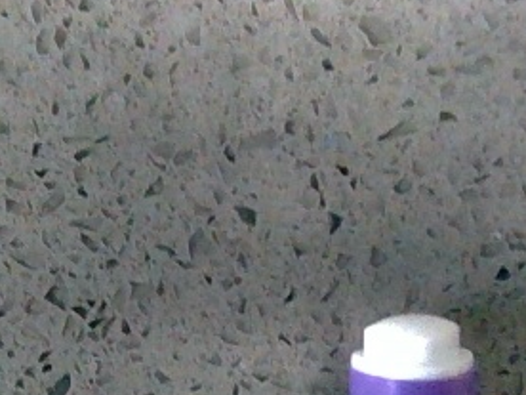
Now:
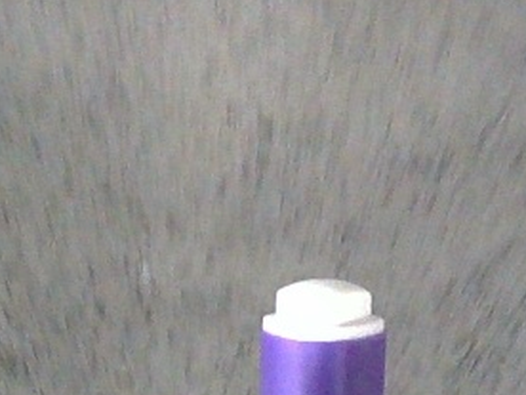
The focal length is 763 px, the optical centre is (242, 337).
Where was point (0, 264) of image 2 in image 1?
[64, 144]
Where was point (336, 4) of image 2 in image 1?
out of view
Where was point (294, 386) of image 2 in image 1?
moved
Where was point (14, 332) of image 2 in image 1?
[100, 271]
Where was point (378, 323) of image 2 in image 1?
moved
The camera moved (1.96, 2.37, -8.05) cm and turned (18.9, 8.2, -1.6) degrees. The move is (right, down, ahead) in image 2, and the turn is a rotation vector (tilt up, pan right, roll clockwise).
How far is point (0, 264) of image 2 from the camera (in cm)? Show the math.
Same point in image 1: (64, 144)
Lens distortion: small
Without the rotation = (64, 144) rotated by (-18.9, -8.2, 1.6) degrees = (-48, 391)
Parallax in y = 391 - 264 = 127 px
Pixels from centre = 391 - 337 = 54 px
Depth = (focal length * move down - pixels from centre * move ahead) / parallax = (763 * 2.37 - 54 * (-8.05)) / 127 = (1808.31 - (-434.7)) / 127 = 2243.01 / 127 = 17.7 cm
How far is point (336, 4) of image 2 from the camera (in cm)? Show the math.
Same point in image 1: out of view, so can't triangulate
Depth ≈ 20.2 cm
